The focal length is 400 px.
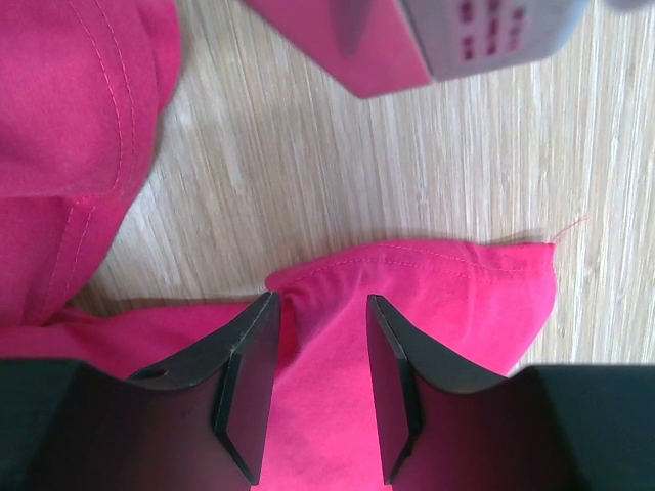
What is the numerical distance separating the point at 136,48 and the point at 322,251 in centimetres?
10.2

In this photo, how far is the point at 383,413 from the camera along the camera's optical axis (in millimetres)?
109

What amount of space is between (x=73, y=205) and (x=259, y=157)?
6.6 cm

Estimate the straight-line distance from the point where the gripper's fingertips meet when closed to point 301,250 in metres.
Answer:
0.032

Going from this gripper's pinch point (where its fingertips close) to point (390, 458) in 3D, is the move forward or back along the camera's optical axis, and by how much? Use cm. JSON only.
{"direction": "back", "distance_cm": 5.5}

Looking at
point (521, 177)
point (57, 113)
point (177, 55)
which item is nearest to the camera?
point (57, 113)

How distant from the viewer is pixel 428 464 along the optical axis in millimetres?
69

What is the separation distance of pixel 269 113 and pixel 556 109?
13.6 centimetres

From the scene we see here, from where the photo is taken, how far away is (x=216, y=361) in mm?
75

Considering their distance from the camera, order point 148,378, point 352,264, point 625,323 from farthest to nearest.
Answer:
point 625,323
point 352,264
point 148,378

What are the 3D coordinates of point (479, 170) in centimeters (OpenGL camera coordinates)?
(7.1, 3.5, -18.8)

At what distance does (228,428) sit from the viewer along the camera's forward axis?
0.075m

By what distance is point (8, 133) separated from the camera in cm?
10.1

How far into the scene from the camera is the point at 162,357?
155 millimetres

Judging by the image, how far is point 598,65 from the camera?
18.8 cm

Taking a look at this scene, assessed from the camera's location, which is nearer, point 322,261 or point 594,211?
point 322,261

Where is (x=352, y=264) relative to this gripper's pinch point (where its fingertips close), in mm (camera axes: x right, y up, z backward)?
(13, 10, -26)

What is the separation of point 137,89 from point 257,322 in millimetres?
79

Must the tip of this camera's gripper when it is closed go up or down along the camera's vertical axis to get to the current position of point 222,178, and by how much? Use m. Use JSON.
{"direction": "up", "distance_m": 0.044}

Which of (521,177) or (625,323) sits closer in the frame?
(521,177)

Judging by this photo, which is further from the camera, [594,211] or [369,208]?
[594,211]

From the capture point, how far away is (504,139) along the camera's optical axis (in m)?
0.186

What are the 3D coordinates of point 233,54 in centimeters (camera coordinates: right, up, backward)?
(-3.4, 6.8, -14.3)

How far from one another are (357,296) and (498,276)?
72mm

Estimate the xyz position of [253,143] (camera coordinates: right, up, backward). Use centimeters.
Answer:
(-2.9, 3.9, -15.5)

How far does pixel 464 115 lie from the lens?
17.6 centimetres
